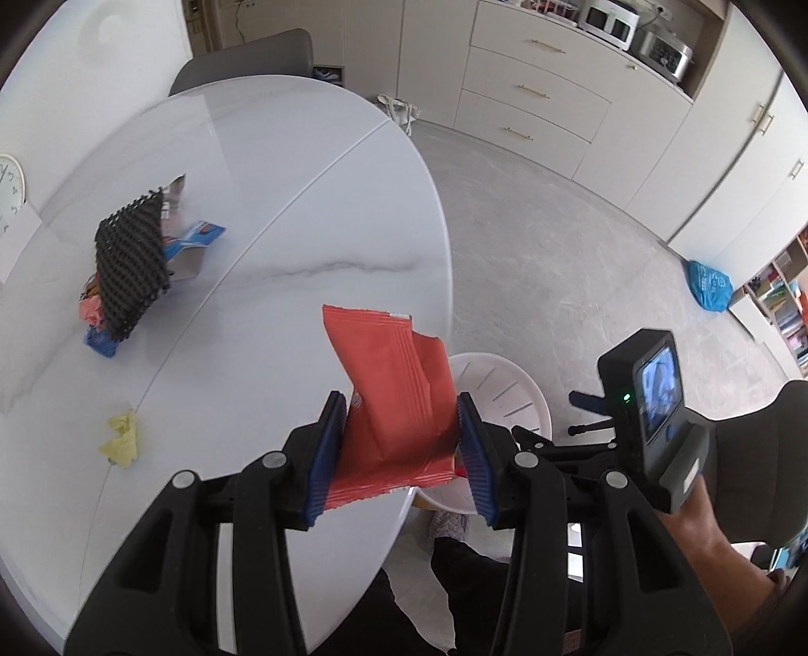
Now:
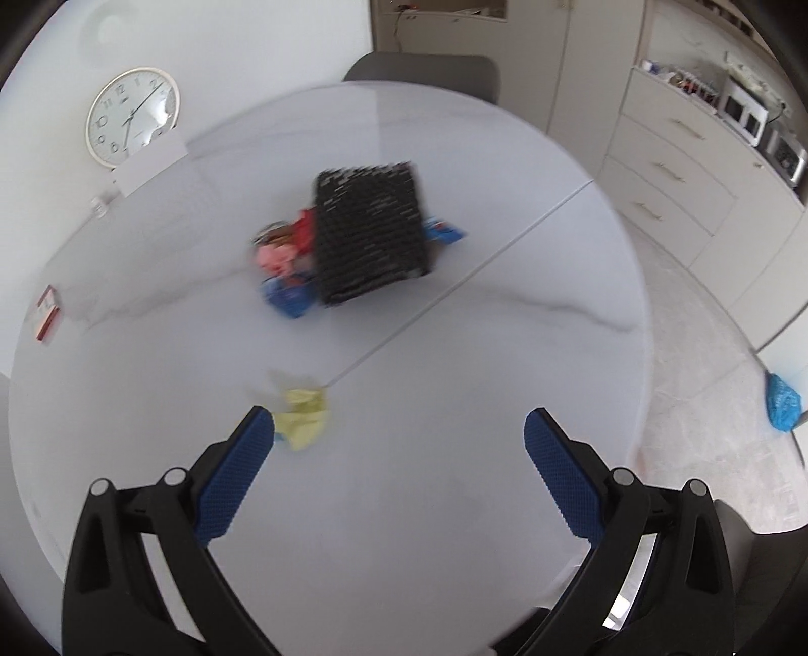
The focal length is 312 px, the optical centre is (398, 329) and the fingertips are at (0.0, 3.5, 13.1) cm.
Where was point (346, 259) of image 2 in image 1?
[118, 297]
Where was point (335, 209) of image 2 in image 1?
[110, 252]
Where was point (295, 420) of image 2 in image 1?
[117, 444]
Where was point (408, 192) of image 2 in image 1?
[158, 214]
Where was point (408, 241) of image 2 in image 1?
[151, 264]
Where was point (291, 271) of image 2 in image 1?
[99, 318]
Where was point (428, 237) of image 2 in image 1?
[175, 251]
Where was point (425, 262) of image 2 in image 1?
[164, 278]
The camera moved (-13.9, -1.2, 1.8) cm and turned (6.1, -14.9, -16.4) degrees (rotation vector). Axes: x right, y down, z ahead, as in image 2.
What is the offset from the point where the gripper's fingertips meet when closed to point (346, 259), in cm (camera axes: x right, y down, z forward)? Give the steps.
Same point in image 1: (118, 297)
Lens distortion: too large to triangulate
Estimated depth: about 23.6 cm
Right of the camera = (x - centre x) * depth / focal length = (346 - 398) * 23.6 / 312 = -3.9 cm
Down from the camera = (y - centre y) * depth / focal length = (259 - 329) * 23.6 / 312 = -5.3 cm
Offset = (right, down, depth) - fingertips = (-3.9, -5.3, 23.6) - (0.0, 3.5, 13.1) = (-3.9, -8.8, 10.5) cm
Between the fingers? no
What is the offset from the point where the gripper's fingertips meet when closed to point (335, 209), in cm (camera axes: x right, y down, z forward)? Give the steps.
Same point in image 1: (110, 252)
Lens distortion: too large to triangulate
Estimated depth: about 25.1 cm
Right of the camera: about -5.4 cm
Down from the camera: about -10.3 cm
Offset = (right, down, depth) - fingertips = (-5.4, -10.3, 25.1) - (0.0, 3.5, 13.1) = (-5.4, -13.8, 12.0) cm
Between the fingers? no
